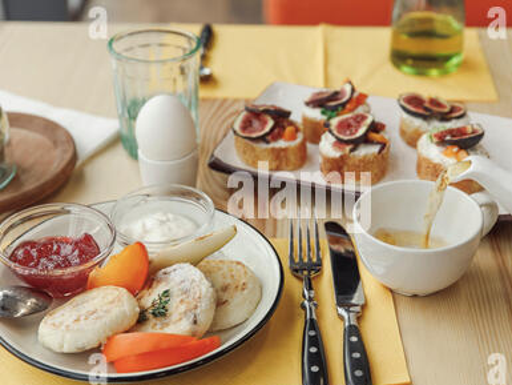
camera-nearest of the yellow napkin at [330, 61] and the white plate at [400, 152]: the white plate
the yellow napkin at [330, 61] → the white ceramic cup at [410, 216] length: 16.0 inches
Euclidean the white plate at [400, 152]–the drinking glass at [153, 73]: 10.4 inches
the white ceramic cup at [410, 216] z distance from camera: 36.3 inches
the table knife at [349, 311] depth from viewpoint: 33.9 inches
distance from camera to the metal fork: 34.0 inches
more remote of point [487, 257] and point [358, 15]: point [358, 15]
camera-to-drinking glass at [153, 73] distance: 42.1 inches
